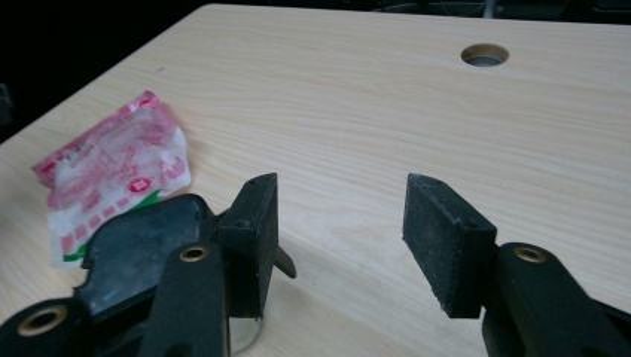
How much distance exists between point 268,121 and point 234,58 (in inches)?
6.78

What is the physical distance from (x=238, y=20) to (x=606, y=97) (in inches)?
20.74

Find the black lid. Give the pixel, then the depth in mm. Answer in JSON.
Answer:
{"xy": [137, 252], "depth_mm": 178}

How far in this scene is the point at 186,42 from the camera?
1.803 feet

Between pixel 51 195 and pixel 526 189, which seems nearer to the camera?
pixel 526 189

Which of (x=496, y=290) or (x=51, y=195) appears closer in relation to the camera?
(x=496, y=290)

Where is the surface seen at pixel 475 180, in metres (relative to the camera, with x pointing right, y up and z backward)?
(0.131, -0.002, -0.262)

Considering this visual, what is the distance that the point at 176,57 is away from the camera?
0.521m

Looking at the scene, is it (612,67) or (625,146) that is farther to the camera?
(612,67)

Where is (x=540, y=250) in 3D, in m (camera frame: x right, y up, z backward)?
(0.047, -0.015, -0.067)

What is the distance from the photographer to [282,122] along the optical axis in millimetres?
360

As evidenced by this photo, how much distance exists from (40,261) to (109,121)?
0.166 meters

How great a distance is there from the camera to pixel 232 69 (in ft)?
1.505

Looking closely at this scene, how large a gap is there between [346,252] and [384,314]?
0.052 m

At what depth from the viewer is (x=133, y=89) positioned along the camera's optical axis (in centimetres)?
48.1

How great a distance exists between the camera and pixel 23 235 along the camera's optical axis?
12.85 inches

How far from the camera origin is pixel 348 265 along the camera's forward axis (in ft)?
0.778

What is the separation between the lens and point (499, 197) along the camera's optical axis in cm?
24.9
